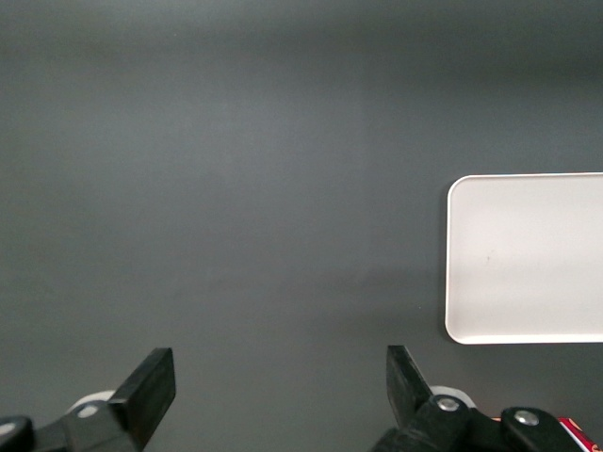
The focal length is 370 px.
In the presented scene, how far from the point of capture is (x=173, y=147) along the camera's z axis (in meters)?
0.559

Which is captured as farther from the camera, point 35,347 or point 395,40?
point 35,347

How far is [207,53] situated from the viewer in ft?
1.781

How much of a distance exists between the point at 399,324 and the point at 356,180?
0.785 feet

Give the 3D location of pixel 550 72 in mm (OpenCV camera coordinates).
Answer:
(365, -234, 537)

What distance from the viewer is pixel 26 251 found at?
1.910 feet

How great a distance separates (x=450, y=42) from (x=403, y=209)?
0.833 ft

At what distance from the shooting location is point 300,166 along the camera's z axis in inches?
22.02

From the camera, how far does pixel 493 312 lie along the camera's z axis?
0.579 metres

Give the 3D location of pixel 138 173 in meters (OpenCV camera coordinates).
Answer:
(-0.258, -0.089, 0.565)

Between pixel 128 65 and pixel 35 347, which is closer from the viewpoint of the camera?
pixel 128 65

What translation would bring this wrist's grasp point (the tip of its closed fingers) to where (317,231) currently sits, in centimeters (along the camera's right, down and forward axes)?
(3.4, -5.2, 40.7)

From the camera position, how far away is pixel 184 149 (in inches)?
22.03

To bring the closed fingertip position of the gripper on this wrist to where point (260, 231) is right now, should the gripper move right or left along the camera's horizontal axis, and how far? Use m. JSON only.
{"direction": "left", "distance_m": 0.056}

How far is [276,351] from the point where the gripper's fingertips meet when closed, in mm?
453

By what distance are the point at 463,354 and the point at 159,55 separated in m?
0.664

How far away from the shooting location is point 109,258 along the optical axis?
0.581 meters

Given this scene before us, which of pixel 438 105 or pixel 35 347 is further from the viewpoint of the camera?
pixel 35 347

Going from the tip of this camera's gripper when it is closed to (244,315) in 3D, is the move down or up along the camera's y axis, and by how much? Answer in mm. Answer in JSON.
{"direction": "down", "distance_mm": 84}

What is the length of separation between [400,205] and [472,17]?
0.292 meters

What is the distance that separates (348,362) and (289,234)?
0.229 metres

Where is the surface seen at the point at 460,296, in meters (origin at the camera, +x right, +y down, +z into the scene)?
(0.248, 0.103, 0.577)

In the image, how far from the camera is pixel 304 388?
23.56 inches

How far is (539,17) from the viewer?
20.82 inches

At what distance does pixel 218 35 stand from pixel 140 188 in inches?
10.23
